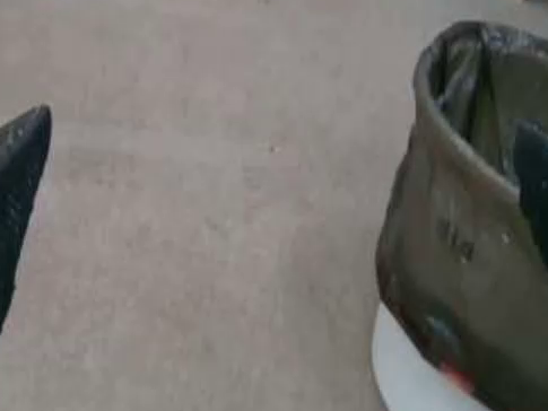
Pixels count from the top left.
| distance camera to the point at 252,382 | 577 millimeters |
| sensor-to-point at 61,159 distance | 726 millimeters |
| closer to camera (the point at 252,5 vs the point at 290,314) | The point at 290,314 |
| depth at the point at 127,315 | 589 millimeters |
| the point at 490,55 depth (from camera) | 575 millimeters |
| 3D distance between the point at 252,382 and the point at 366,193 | 332 millimeters |
